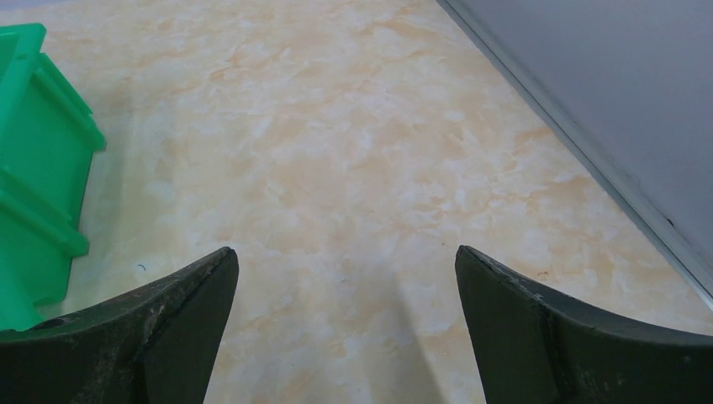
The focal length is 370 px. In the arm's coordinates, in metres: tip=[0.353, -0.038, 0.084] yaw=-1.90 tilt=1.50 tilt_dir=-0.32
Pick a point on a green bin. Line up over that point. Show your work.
Green bin: pixel (50, 135)
Where the gripper would land: (350, 314)
Error right in the image ~ -0.184 m
Error up in the image ~ 0.093 m
Image right, in the arm's axes = (cos(yaw), sin(yaw)) = (cos(-1.90), sin(-1.90)) = (-0.323, -0.946)
Image up, in the arm's axes = (-sin(yaw), cos(yaw)) = (0.946, -0.323)
Move = error right * image right + error up * image up = -0.184 * (-0.323, -0.946) + 0.093 * (0.946, -0.323) = (0.147, 0.144) m
New position = tip + move = (0.353, -0.038) + (0.147, 0.144) = (0.500, 0.106) m
Length of the move = sqrt(0.147**2 + 0.144**2) = 0.206 m
Lined up before moving (within 0.02 m)? 0.206 >= 0.02, so no
